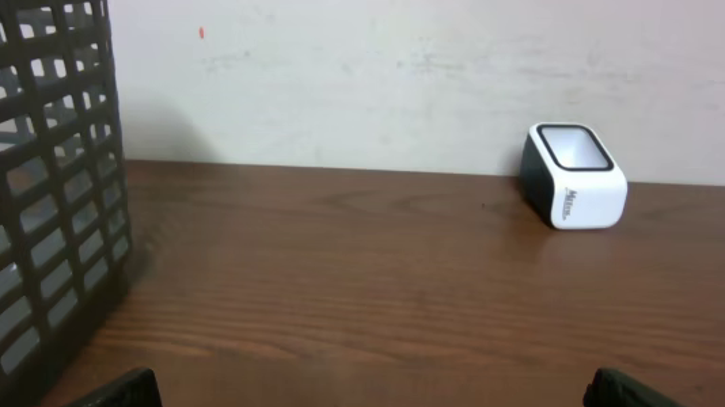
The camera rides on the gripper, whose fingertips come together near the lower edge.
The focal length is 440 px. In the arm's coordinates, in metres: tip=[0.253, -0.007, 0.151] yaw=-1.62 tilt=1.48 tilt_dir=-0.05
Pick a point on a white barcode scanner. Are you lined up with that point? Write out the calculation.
White barcode scanner: at (573, 181)
Spot straight below the gripper: below the picture
Gap right in the picture ≈ 0.224 m
Gap up in the picture ≈ 0.373 m
Picture right, in the arm's axes = (cos(yaw), sin(yaw)) = (cos(-1.62), sin(-1.62)) = (-0.049, -0.999)
Picture up, in the arm's axes = (-sin(yaw), cos(yaw)) = (0.999, -0.049)
Move = gap right * picture right + gap up * picture up = 0.224 * (-0.049, -0.999) + 0.373 * (0.999, -0.049) = (0.362, -0.242) m
New position = tip + move = (0.253, -0.007) + (0.362, -0.242) = (0.615, -0.249) m
Length of the move = sqrt(0.362^2 + (-0.242)^2) = 0.435 m
Lined up (within 0.02 m)? 0.435 >= 0.02, so no
